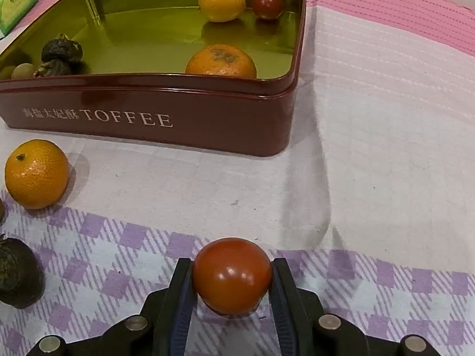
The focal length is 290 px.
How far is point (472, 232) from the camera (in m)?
0.128
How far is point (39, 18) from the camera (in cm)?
19.3
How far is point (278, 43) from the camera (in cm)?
21.2
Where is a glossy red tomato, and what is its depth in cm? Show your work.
Location: (231, 269)
Edge pixels: (197, 254), (263, 294)
Apparent size = sqrt((263 - 197)^2 + (294 - 254)^2) = 77 px
Actual size: about 2.9 cm
Depth = focal length * actual size / apparent size = 290 * 2.9 / 77 = 10.9 cm
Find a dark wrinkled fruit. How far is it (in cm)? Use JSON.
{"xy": [12, 274], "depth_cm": 11.1}
